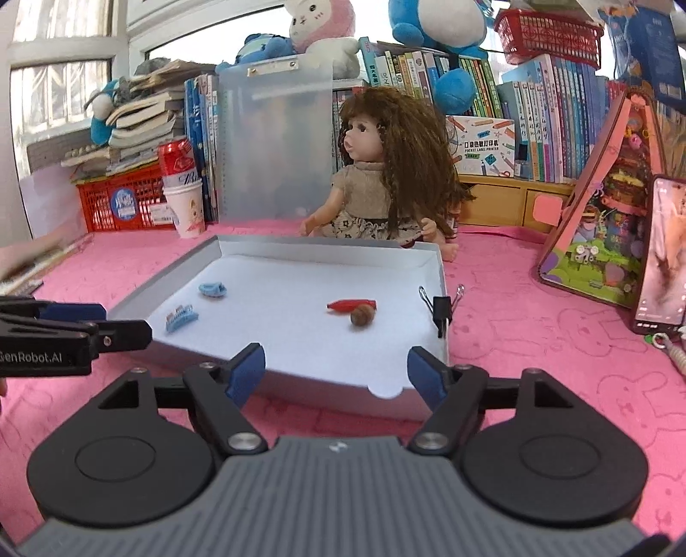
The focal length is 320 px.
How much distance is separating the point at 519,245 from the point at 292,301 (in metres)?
0.354

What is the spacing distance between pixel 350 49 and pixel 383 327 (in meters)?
0.501

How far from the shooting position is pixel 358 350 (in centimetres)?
25.7

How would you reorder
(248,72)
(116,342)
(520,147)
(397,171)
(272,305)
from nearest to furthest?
(116,342)
(272,305)
(397,171)
(520,147)
(248,72)

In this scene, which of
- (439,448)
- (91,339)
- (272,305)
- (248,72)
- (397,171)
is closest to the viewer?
(439,448)

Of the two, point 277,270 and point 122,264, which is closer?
point 277,270

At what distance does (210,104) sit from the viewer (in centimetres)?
50.6

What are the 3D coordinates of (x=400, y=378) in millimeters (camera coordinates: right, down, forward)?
(45, 78, 225)

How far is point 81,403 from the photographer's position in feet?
0.622

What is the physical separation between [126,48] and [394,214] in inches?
39.40

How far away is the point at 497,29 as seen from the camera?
1.467ft

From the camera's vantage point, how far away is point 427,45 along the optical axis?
1.476 feet

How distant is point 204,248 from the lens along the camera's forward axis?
1.343 ft

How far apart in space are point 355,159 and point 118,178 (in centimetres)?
54.1

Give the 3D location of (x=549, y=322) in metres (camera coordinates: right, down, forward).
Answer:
(0.210, 0.049, 0.268)

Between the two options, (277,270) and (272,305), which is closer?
(272,305)

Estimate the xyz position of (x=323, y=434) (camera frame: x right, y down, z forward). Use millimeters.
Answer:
(-10, 103, 186)

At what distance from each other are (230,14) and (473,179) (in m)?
0.722

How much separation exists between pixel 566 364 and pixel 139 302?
42.0 cm

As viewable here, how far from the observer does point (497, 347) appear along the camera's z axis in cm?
24.8

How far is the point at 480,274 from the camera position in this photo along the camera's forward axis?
363 mm

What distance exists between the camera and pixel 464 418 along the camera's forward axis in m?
0.065
